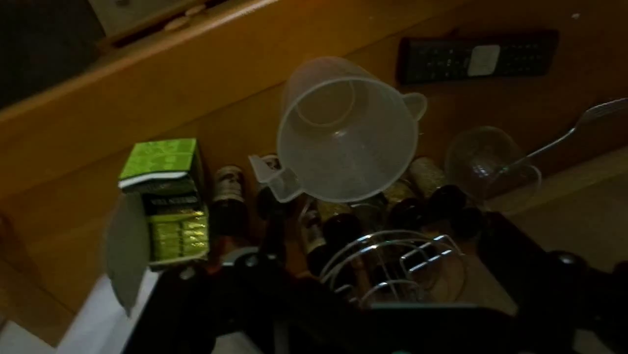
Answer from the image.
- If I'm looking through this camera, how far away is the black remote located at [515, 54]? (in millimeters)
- Approximately 413 mm.
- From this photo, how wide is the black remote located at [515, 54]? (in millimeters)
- I'd estimate 43 mm.
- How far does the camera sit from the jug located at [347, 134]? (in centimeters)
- About 44.6 cm.
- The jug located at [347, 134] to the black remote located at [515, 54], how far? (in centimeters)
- Looks like 21.1 cm.
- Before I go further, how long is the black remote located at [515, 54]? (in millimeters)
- Looks like 187 mm.
